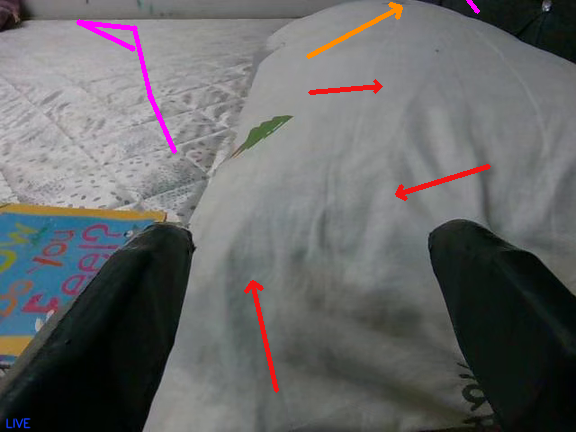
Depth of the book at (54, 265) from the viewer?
I'd say 0.333m.

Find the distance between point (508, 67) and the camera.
Its depth is about 0.242m.

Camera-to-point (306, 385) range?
The camera is 0.203m from point (306, 385).

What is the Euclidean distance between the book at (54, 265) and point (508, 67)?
About 0.395m.

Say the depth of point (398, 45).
Its depth is about 0.279m.

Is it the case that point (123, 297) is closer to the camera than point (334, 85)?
yes

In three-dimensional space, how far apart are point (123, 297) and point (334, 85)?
About 0.229m, straight-line.

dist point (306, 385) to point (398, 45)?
Best guess: 0.247m.

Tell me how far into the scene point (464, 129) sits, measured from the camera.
Roughly 0.200m from the viewpoint.

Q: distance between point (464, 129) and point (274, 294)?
Just about 0.137m.

